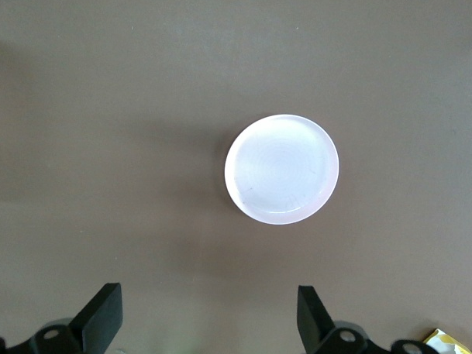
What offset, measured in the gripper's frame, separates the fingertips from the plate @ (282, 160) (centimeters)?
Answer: Right: 9.6 centimeters / up: 5.8 centimeters / forward: 33.6 centimeters
